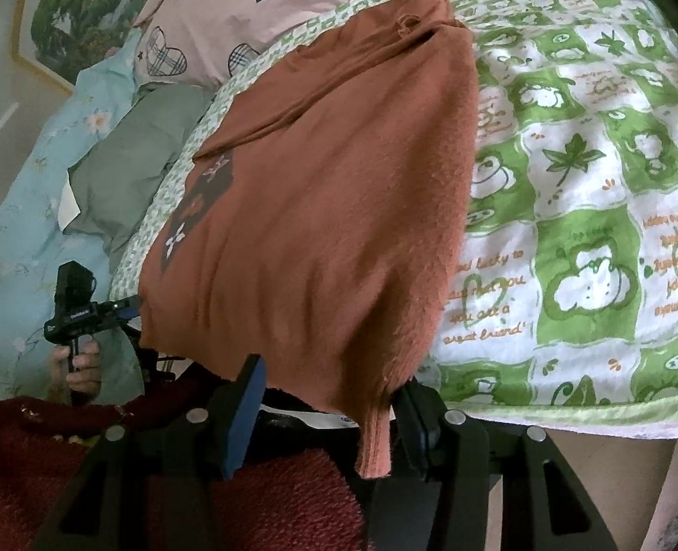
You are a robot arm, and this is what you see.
> How much distance separates the camera from the point at (375, 244)?
about 4.7 inches
> Along the camera's optical axis, how much farther is the point at (367, 154) than the point at (518, 353)?
about 2.3 inches
> Tell me if the point at (390, 355) is nearer to the camera than 7.1 inches. (Y/N)
Y
> depth from camera for the point at (425, 97)
about 5.3 inches
